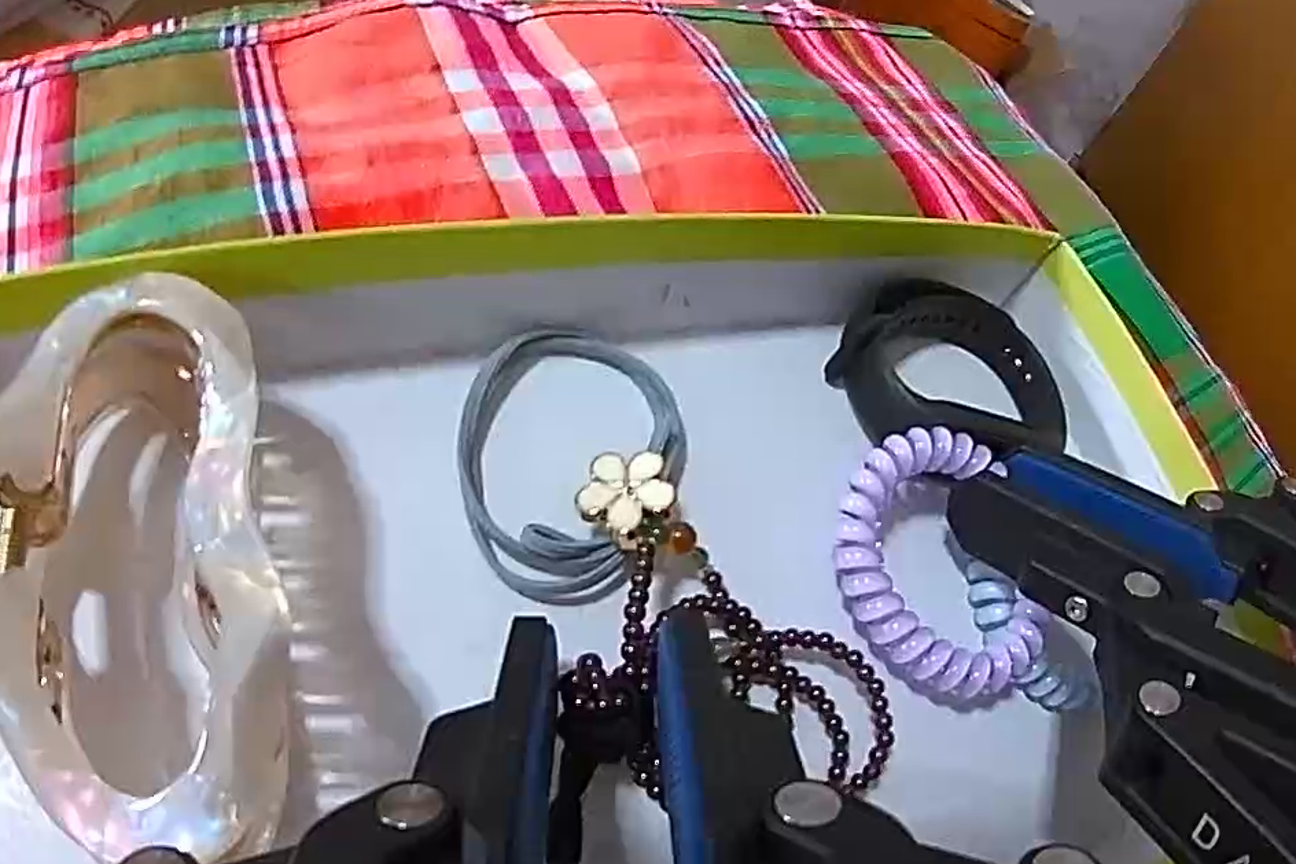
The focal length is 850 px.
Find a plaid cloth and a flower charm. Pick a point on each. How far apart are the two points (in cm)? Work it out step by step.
Plaid cloth: pixel (107, 157), depth: about 16.1 cm
Flower charm: pixel (618, 497), depth: about 14.5 cm
Gap in the image plane: about 13.6 cm
Depth gap = 16.1 - 14.5 = 1.6 cm
Distance = sqrt(gap in the image plane^2 + depth gap^2) = sqrt(13.6^2 + 1.6^2) = 13.7 cm
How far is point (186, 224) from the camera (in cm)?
15.5
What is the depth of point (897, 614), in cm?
15.3
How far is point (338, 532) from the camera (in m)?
0.139
